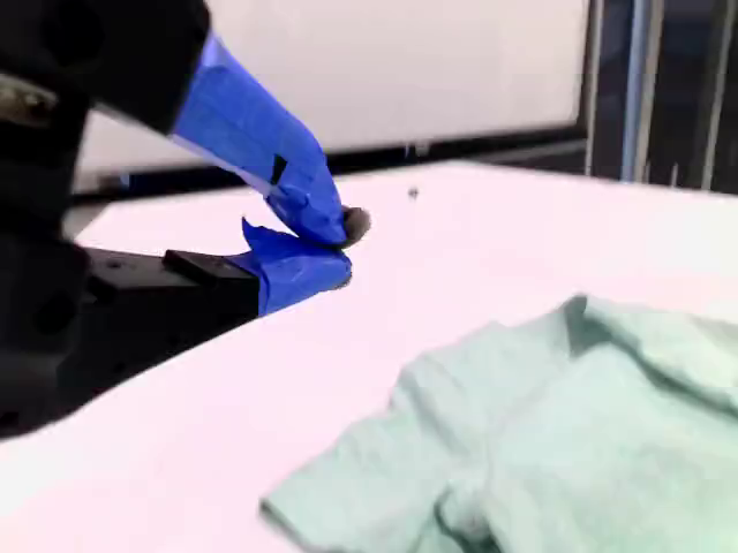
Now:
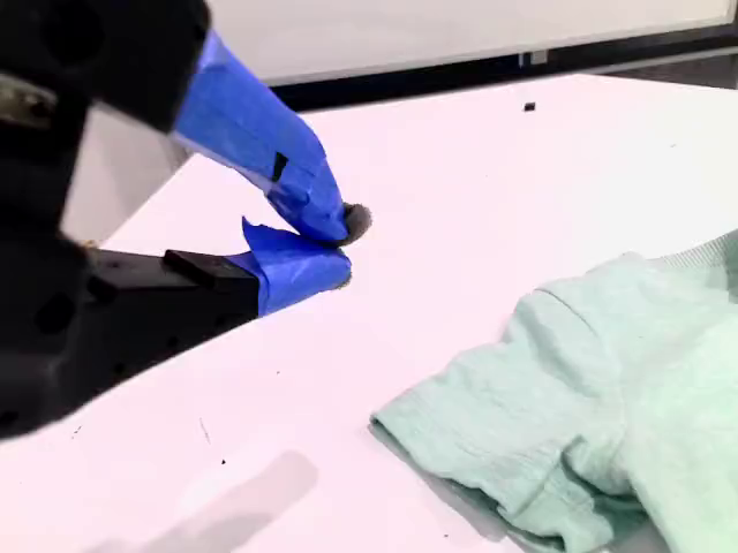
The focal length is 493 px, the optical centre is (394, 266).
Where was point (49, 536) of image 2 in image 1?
out of view
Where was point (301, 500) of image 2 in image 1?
out of view
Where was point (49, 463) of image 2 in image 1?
out of view
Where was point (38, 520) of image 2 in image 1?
out of view
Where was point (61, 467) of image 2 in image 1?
out of view
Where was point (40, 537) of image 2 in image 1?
out of view
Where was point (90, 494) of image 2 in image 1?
out of view
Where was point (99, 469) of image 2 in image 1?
out of view
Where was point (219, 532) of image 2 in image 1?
out of view
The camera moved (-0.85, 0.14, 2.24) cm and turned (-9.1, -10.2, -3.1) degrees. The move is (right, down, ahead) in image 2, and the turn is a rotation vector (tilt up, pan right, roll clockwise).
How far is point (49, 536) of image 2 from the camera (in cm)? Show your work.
Same point in image 1: out of view, so can't triangulate
Depth ≈ 13.1 cm
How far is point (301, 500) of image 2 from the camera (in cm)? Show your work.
Same point in image 1: out of view, so can't triangulate
Depth ≈ 13.3 cm
